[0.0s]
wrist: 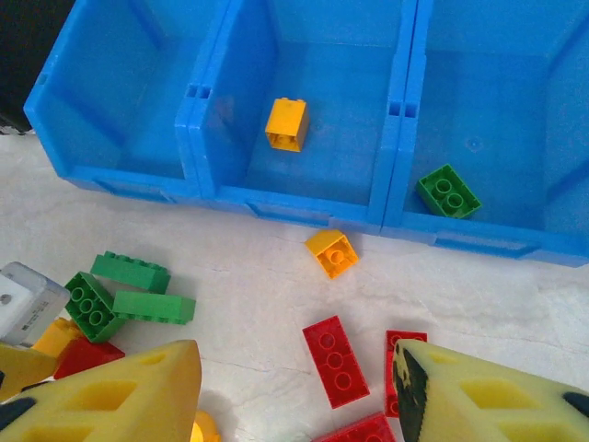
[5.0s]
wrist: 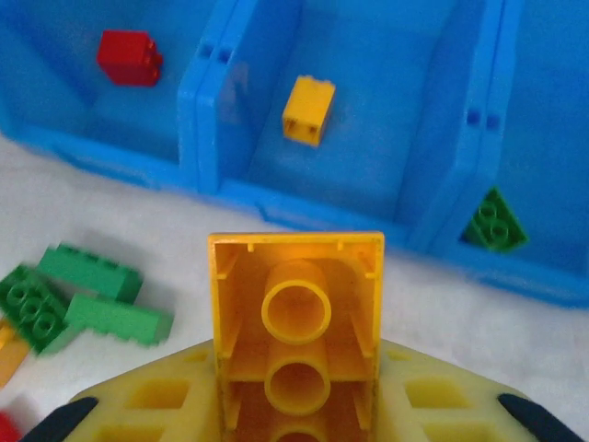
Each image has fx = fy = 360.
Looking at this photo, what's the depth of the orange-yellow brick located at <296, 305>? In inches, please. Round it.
The orange-yellow brick located at <296, 305> sits about 3 inches away.
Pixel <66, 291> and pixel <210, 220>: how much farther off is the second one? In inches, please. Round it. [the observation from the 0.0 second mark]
Around 5 inches deeper.
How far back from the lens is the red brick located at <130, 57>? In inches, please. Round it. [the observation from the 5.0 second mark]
Maybe 12 inches.
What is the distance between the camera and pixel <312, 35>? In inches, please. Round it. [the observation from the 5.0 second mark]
13 inches from the camera.
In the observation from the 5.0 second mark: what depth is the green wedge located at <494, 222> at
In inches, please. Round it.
Somewhere near 10 inches.
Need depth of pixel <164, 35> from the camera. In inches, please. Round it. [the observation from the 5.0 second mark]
It's roughly 13 inches from the lens.
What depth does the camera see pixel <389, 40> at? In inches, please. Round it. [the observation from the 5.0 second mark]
About 13 inches from the camera.
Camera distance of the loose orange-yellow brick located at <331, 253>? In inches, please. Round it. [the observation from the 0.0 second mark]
Roughly 12 inches from the viewpoint.
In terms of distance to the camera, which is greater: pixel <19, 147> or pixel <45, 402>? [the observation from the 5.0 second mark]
Pixel <19, 147> is the more distant one.
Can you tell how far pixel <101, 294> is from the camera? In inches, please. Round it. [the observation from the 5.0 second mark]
About 10 inches from the camera.
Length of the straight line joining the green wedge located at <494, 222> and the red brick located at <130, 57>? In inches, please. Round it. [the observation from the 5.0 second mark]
Best guess: 12 inches.
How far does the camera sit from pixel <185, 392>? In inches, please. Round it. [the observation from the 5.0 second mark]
Around 3 inches.
